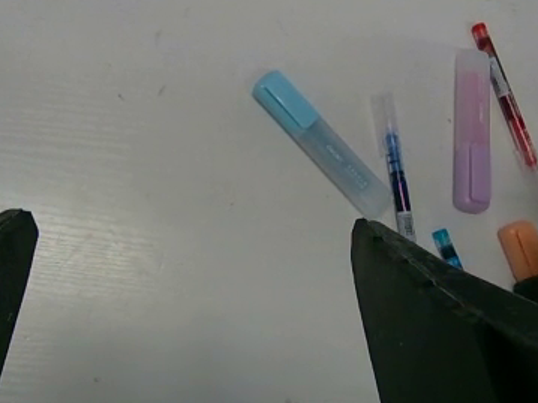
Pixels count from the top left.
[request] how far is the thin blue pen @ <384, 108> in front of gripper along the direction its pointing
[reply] 20.8 centimeters
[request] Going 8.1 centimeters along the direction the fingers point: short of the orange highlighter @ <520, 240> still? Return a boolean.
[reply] True
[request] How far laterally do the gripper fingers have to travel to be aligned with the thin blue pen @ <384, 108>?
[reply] 12.3 centimeters to the right
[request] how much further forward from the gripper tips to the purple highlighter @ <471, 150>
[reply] 18.0 centimeters
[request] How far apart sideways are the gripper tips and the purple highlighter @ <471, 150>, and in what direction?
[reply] 18.1 centimeters to the right
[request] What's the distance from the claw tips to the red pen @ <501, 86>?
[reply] 35.7 centimeters
